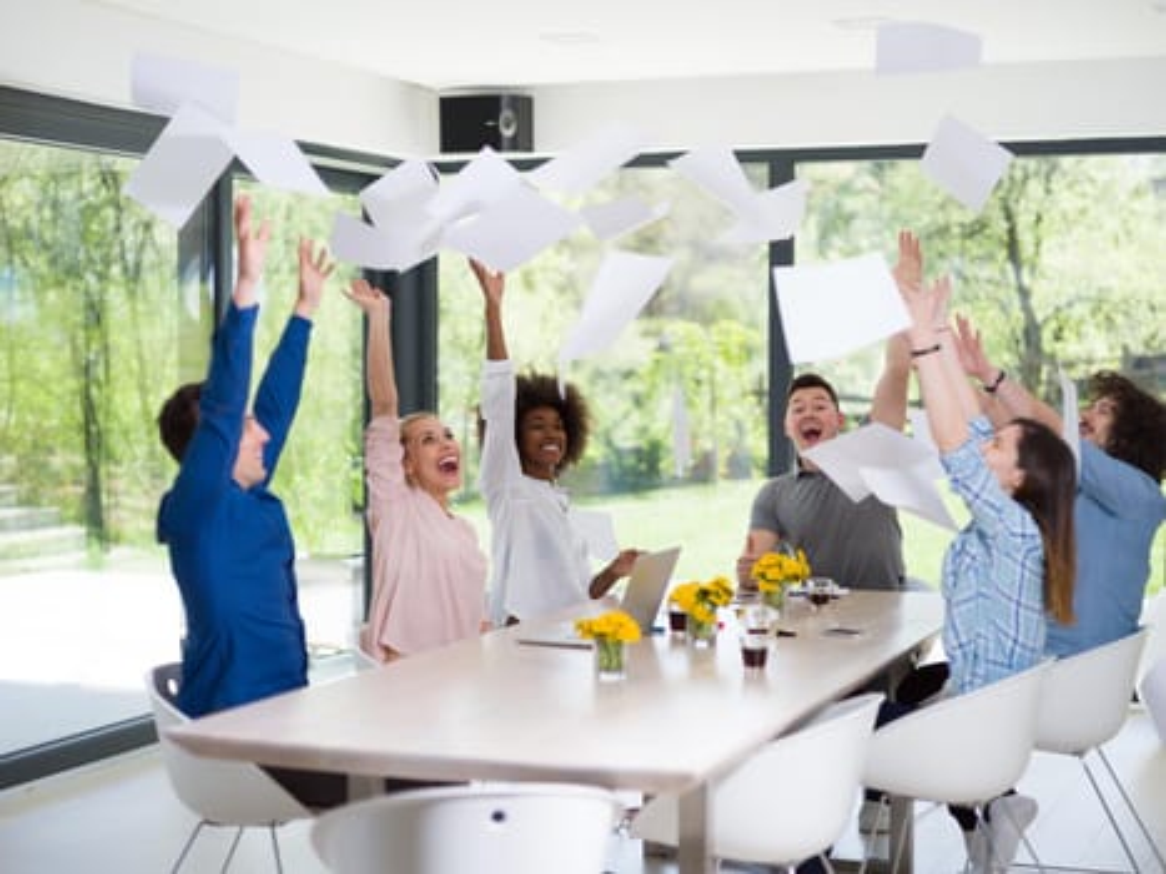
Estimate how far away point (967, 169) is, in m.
4.832
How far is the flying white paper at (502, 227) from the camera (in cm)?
469.1
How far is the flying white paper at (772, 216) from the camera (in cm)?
510.5
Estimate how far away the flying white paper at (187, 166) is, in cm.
445.3
